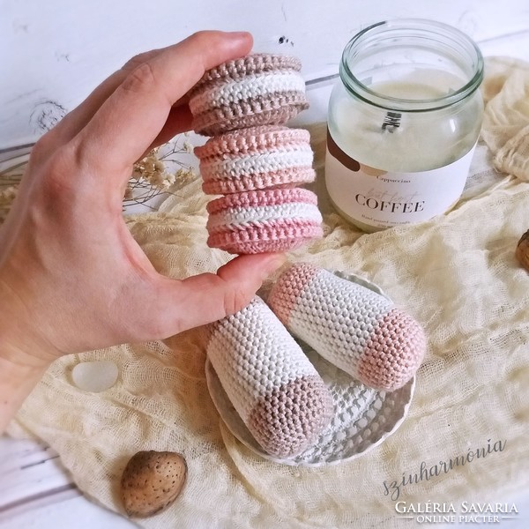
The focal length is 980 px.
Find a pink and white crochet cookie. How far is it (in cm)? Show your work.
Location: (349, 325)
Edge pixels: (277, 281), (416, 368)
Size in the image = sqrt((416 - 277)**2 + (368 - 281)**2) = 164 px
Actual size ~ 7.2 cm
Distance = focal length * actual size / size in the image = 980 * 7.2 / 164 = 43.0 cm
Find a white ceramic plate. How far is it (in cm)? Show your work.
Location: (348, 419)
Edge pixels: (223, 419), (408, 405)
Size in the image = sqrt((408 - 223)**2 + (419 - 405)**2) = 186 px
Actual size ~ 8.3 cm
Distance = focal length * actual size / size in the image = 980 * 8.3 / 186 = 43.7 cm
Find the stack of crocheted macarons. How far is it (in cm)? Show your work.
Location: (256, 154)
Edge pixels: (245, 57), (266, 251)
Size in the image = sqrt((266 - 245)**2 + (251 - 57)**2) = 195 px
Actual size ~ 7.7 cm
Distance = focal length * actual size / size in the image = 980 * 7.7 / 195 = 38.7 cm
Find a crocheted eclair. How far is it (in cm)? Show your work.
Location: (268, 380)
Edge pixels: (231, 316), (307, 445)
Size in the image = sqrt((307 - 231)**2 + (445 - 316)**2) = 150 px
Actual size ~ 6.3 cm
Distance = focal length * actual size / size in the image = 980 * 6.3 / 150 = 41.2 cm
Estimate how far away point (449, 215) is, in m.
0.498
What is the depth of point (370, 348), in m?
0.421
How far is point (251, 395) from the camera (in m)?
0.411
